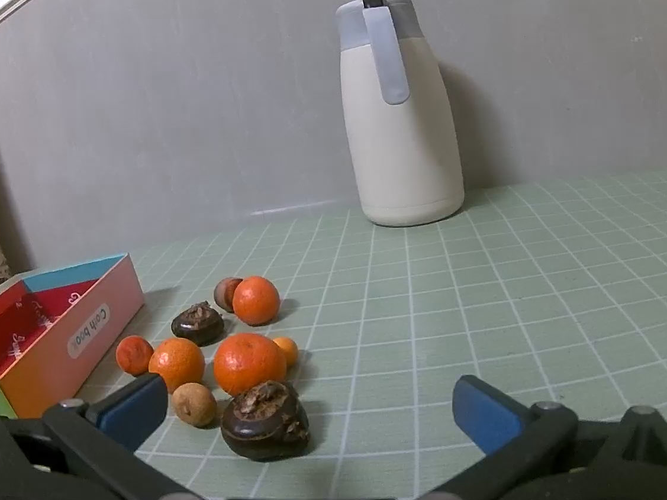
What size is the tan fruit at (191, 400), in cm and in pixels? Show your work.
Physical span ≈ 2.8 cm
Opposite edges: (185, 383), (203, 428)
Span in pixels = √((203 − 185)² + (428 − 383)²) = 48 px
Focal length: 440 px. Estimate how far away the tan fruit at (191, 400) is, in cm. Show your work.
Distance from the camera = focal length × physical span / span in pixels = 440 × 2.8 / 48 = 25.7 cm
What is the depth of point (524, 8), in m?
0.464
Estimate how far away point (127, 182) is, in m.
0.690
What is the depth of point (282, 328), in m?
0.341
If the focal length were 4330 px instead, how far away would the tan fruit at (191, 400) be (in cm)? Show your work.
Distance from the camera = focal length × physical span / span in pixels = 4330 × 2.8 / 48 = 252.6 cm
